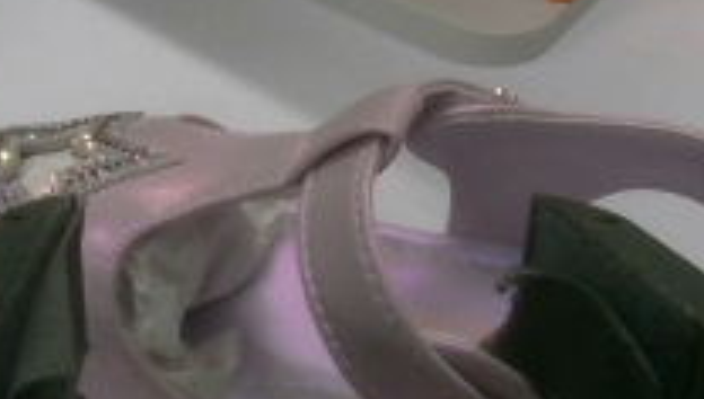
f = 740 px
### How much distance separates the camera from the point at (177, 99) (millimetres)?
about 221 mm

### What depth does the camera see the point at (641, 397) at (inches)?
about 3.2 in

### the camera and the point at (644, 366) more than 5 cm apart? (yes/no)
yes

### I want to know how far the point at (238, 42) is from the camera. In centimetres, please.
about 24.2 cm

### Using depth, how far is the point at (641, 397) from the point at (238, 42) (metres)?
about 0.189 m

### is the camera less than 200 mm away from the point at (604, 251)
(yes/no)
yes

